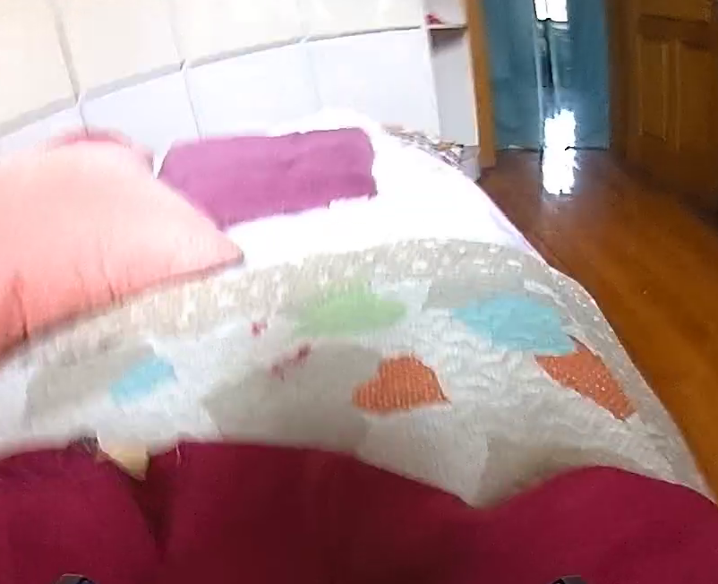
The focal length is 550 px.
* **pastel heart-patch quilt pixel:** (398,330)
